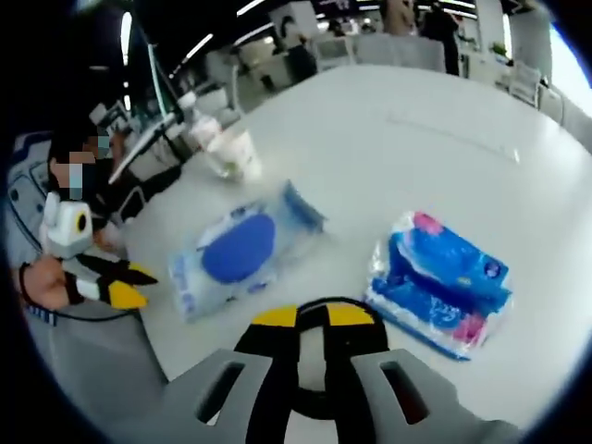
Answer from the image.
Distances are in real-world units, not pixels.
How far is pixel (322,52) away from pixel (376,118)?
91.5 inches.
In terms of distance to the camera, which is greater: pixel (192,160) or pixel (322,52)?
Pixel (322,52).
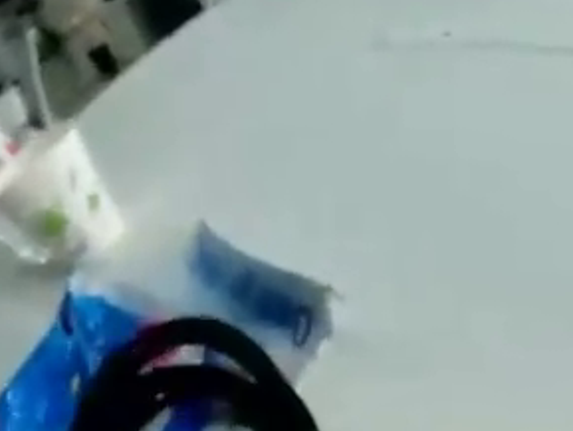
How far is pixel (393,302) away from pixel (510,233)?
2.4 inches.
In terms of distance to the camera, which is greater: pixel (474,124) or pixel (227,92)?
Pixel (227,92).
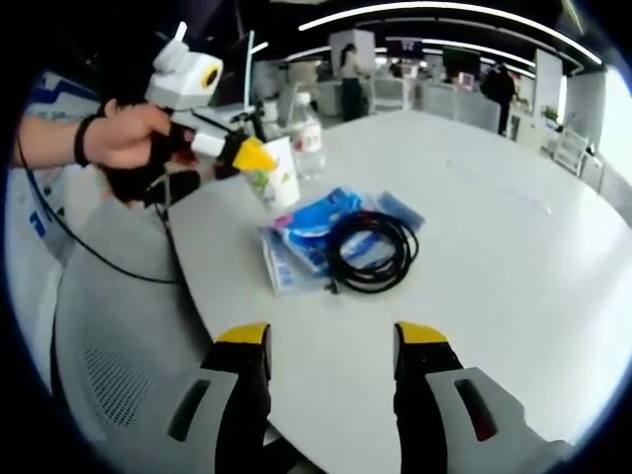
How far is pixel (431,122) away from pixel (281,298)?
35.0 inches.
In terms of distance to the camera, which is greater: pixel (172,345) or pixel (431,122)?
Pixel (431,122).
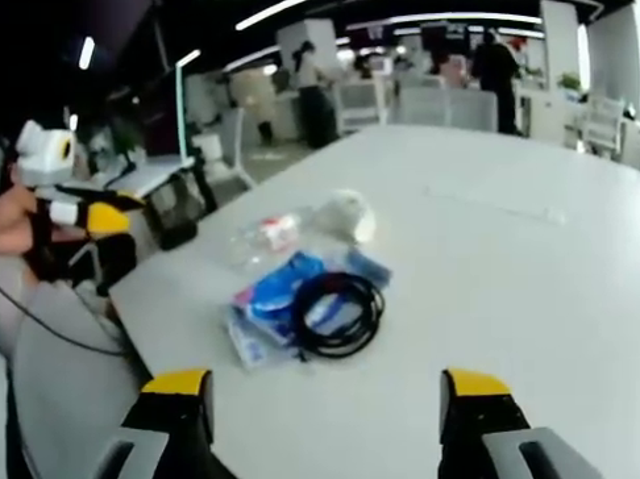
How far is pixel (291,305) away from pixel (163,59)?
28.7 inches.
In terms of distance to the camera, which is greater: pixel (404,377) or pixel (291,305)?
Pixel (291,305).
